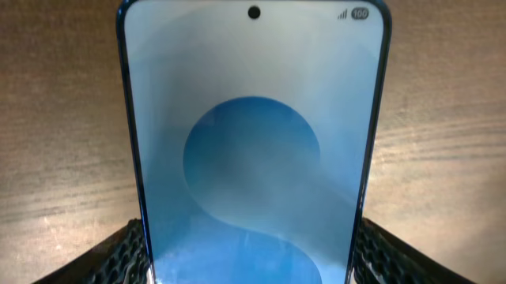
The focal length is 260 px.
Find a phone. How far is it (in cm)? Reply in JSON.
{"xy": [254, 74], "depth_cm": 7.8}
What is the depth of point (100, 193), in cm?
16.8
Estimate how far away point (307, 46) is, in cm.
7.5
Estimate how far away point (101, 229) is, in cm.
17.9
